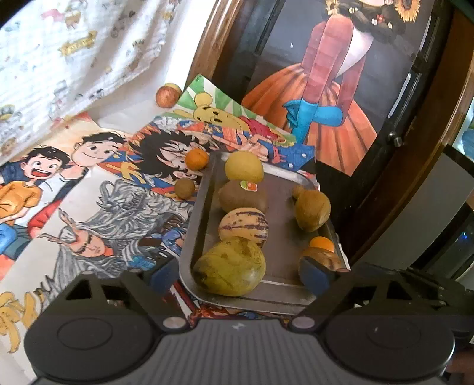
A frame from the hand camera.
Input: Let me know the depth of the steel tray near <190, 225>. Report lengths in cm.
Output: 23.3
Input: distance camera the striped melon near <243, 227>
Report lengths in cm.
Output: 21.5
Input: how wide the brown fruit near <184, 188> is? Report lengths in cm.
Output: 2.7
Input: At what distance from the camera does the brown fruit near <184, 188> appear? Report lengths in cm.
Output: 27.0
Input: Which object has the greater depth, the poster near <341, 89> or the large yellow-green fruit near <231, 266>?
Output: poster
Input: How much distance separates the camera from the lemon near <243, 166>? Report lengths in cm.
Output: 32.1
